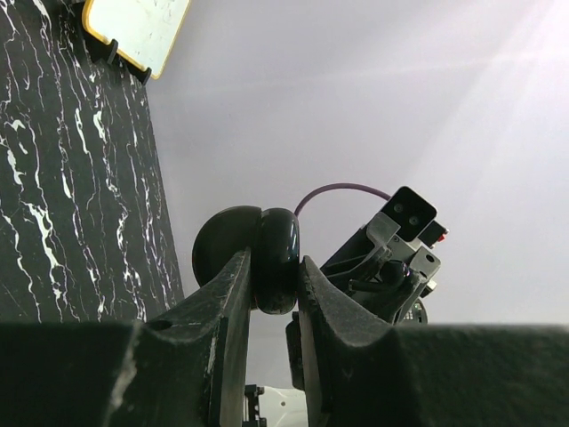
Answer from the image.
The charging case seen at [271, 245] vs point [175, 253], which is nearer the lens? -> the charging case seen at [271, 245]
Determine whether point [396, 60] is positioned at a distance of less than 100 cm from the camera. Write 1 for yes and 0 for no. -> 1
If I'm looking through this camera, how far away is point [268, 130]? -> approximately 73.2 cm
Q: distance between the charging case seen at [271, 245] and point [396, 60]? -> approximately 71.5 cm
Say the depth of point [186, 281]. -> approximately 76.2 cm
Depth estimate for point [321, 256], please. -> approximately 77.3 cm
